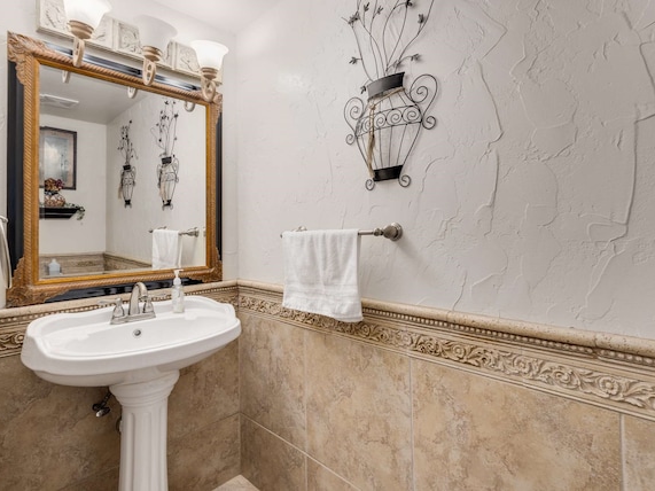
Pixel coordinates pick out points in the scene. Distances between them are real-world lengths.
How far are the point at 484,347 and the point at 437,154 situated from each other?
22.1 inches

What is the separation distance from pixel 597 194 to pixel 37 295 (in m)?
1.72

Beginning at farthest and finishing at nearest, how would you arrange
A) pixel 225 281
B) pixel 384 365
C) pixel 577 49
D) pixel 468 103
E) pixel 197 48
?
pixel 225 281
pixel 197 48
pixel 384 365
pixel 468 103
pixel 577 49

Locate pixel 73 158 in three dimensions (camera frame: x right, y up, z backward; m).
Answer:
(-0.97, 0.33, -1.38)

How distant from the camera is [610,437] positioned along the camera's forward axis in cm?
76

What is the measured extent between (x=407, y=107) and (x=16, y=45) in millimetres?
1334

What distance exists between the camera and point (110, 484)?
57.2 inches

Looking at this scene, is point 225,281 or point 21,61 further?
point 225,281

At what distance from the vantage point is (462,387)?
1.00 m

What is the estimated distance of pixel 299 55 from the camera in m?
1.49

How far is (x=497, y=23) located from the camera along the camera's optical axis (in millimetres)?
918

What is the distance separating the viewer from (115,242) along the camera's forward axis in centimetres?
150

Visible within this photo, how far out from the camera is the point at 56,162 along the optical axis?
133cm

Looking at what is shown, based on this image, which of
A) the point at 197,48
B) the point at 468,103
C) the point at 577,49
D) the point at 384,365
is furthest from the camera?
the point at 197,48

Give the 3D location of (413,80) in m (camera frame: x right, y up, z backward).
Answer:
(0.27, 0.51, -1.10)

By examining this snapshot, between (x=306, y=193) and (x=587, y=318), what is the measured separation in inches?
40.4

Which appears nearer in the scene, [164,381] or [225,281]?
[164,381]

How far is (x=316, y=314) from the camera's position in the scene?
1415 millimetres

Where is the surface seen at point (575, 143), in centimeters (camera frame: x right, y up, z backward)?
(57, 23, -80)

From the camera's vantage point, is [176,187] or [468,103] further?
[176,187]

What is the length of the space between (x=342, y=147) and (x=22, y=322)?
1.28 meters

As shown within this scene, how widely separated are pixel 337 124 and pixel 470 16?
1.78 feet

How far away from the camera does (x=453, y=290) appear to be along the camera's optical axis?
40.4 inches
